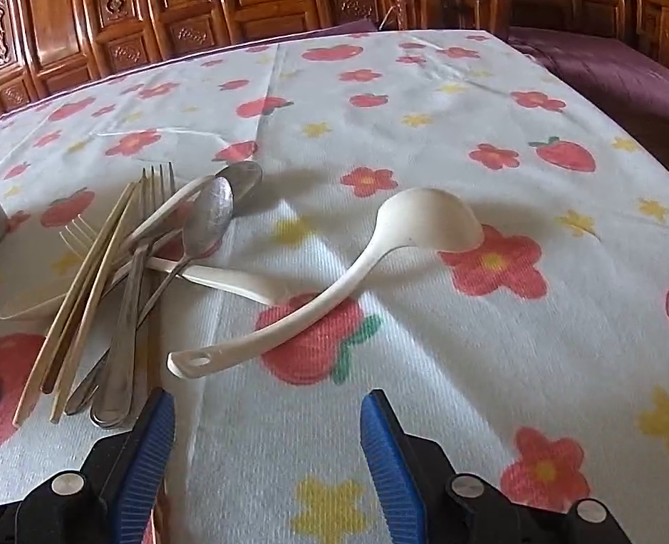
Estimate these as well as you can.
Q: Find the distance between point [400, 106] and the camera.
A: 0.359 meters
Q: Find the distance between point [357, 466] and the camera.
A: 0.140 meters
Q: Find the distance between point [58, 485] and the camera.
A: 0.064 meters
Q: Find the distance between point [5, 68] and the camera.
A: 1.099 meters
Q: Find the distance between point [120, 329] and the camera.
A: 0.190 meters
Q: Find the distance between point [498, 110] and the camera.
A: 0.346 meters
